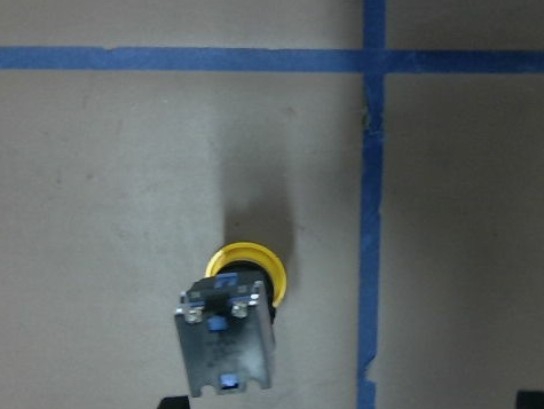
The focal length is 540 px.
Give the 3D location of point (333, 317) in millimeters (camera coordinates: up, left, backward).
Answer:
(-57, -31, -266)

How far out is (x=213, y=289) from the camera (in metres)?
0.192

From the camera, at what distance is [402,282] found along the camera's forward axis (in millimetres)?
259

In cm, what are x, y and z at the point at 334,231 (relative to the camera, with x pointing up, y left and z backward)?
(-1.3, -3.0, -25.4)

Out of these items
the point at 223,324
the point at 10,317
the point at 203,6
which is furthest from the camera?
the point at 10,317

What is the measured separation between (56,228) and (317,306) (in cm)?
13.0

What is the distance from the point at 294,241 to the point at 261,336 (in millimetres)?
80

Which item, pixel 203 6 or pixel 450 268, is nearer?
pixel 203 6

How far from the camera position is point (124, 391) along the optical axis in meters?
0.285

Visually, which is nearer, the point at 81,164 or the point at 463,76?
the point at 463,76

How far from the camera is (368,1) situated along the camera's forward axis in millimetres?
225

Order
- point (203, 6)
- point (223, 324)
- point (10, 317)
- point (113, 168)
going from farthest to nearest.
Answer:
point (10, 317), point (113, 168), point (203, 6), point (223, 324)

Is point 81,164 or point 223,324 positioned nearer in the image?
point 223,324

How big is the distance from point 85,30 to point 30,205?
0.280ft

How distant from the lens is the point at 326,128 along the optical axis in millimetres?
241

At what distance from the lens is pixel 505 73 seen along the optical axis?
0.229 m

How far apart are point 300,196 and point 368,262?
1.84 inches

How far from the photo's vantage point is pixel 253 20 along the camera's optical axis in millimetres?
230

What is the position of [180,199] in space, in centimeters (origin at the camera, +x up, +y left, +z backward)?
(0.2, 4.2, -25.4)

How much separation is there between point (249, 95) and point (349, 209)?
69 millimetres

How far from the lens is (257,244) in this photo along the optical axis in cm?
25.4

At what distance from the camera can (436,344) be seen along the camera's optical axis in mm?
266

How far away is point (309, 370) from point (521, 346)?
0.359ft
